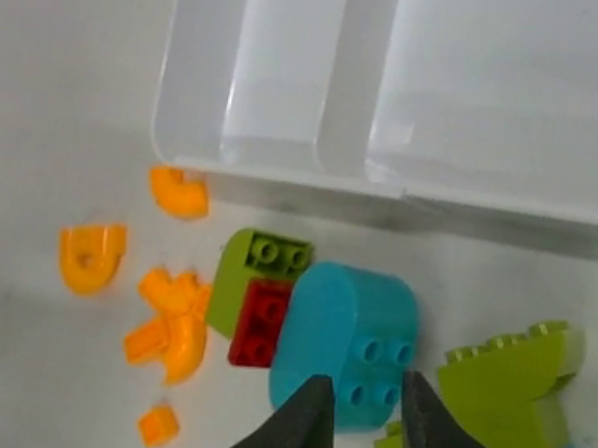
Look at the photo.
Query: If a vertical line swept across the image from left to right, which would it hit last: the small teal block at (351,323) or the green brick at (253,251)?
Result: the small teal block
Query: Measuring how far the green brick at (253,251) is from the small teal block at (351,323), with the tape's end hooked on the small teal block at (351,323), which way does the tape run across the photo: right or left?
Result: left
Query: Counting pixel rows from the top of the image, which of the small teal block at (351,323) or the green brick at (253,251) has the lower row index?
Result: the green brick
